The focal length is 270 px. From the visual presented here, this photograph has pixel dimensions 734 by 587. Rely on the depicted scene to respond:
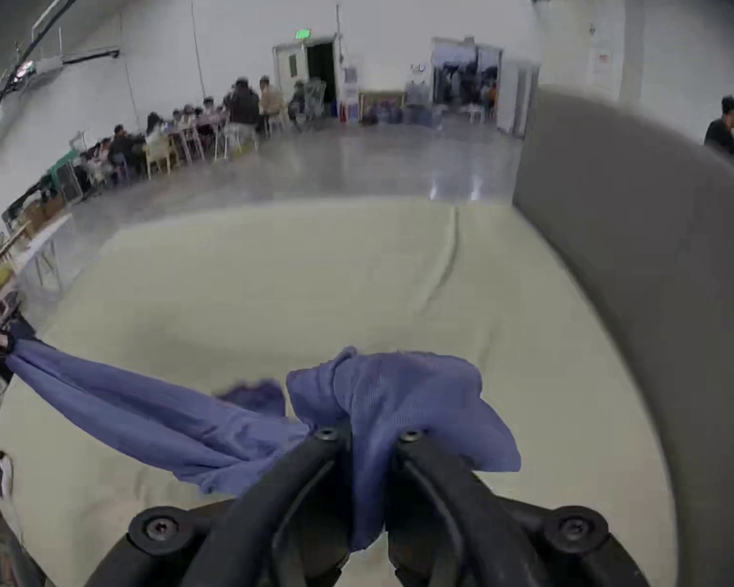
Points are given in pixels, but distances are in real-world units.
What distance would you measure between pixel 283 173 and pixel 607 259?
3174mm

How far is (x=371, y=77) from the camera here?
474.9 cm

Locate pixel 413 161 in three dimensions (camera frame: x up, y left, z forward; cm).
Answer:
(162.3, -56.9, 310.6)

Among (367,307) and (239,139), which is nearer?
(367,307)

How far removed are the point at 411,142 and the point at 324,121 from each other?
300.5 cm

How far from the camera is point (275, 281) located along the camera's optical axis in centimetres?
68.0

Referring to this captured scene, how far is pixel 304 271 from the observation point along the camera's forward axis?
706 millimetres

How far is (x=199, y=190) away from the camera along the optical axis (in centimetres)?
280.5

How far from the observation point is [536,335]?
0.516 m

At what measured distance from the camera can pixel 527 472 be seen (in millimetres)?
322

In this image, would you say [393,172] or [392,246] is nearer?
[392,246]

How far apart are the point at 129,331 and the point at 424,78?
21.692ft

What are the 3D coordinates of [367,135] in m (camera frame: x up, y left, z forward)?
(2.845, -0.002, 4.418)

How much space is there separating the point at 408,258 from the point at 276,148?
4.299m

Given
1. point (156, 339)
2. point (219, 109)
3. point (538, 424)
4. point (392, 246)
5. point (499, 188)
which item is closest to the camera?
point (538, 424)

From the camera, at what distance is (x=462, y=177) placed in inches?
106.93

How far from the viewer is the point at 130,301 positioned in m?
0.657

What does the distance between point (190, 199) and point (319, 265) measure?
9.427ft

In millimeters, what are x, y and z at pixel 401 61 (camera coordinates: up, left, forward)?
(5000, -740, 4520)

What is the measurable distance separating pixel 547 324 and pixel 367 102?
6047 millimetres

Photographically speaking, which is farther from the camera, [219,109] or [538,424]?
[219,109]

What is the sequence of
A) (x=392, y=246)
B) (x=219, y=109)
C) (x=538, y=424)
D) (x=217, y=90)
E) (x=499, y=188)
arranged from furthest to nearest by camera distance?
(x=217, y=90) > (x=219, y=109) > (x=499, y=188) > (x=392, y=246) > (x=538, y=424)

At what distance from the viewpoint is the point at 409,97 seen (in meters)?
4.799
